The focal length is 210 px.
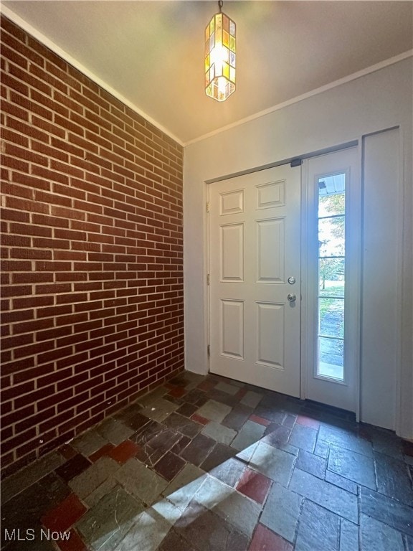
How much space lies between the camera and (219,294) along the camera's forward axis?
2271 millimetres

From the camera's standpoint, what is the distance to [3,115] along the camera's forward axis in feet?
3.67

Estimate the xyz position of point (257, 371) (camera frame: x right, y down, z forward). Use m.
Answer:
(0.49, 0.94, 2.05)

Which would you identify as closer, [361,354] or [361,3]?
[361,3]

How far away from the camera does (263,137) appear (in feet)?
6.20

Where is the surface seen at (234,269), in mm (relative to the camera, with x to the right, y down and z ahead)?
(292, -63, 2172)

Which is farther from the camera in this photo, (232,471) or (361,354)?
(361,354)

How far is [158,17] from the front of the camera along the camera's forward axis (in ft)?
3.85

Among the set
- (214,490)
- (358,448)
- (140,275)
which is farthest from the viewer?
(140,275)

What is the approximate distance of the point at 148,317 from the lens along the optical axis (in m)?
1.98

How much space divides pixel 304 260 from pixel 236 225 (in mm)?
730

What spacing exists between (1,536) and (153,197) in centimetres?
219

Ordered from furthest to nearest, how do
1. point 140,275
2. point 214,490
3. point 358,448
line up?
point 140,275
point 358,448
point 214,490

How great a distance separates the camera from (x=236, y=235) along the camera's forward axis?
2.14 metres

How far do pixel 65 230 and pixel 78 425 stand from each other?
1.32 meters

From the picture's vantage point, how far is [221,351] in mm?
2270

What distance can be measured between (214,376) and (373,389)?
137cm

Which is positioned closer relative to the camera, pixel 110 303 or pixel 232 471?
pixel 232 471

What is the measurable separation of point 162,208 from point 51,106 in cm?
103

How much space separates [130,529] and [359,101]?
2.81m

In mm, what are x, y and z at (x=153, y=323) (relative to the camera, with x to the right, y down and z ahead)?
(-513, 465, 2023)

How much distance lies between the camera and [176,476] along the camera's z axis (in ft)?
3.75

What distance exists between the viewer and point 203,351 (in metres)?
2.29
